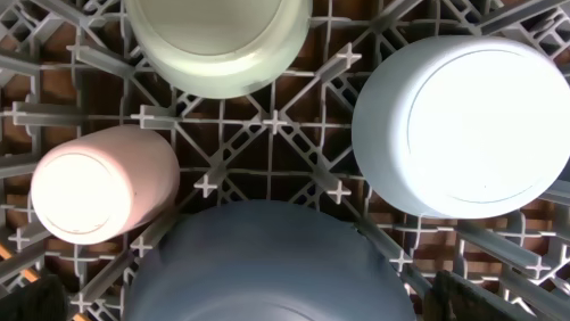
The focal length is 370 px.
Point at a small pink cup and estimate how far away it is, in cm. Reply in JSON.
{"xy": [105, 181], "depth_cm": 19.5}
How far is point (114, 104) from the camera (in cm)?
29.3
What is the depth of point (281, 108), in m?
0.284
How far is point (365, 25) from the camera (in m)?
0.265
